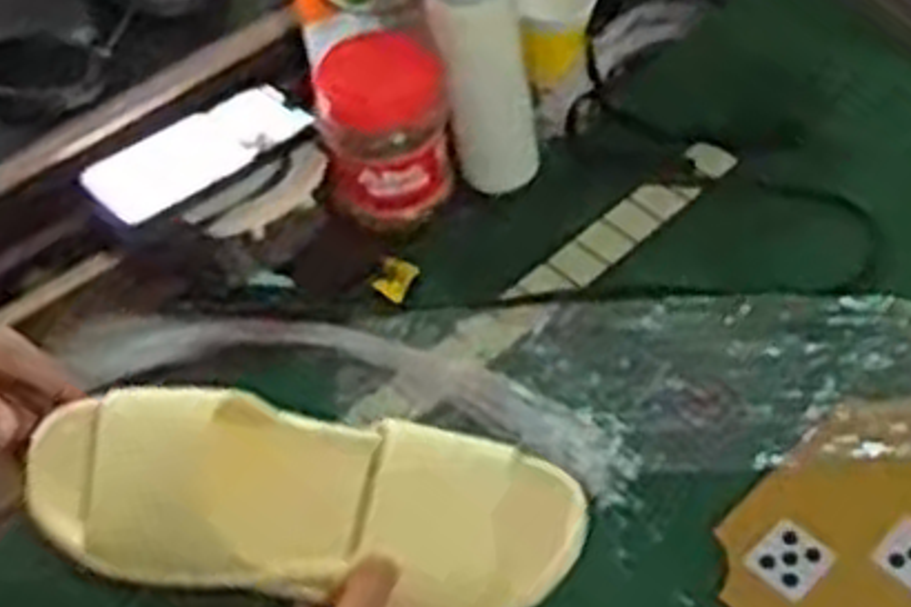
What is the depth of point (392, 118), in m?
1.05
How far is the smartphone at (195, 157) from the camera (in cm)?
105.8
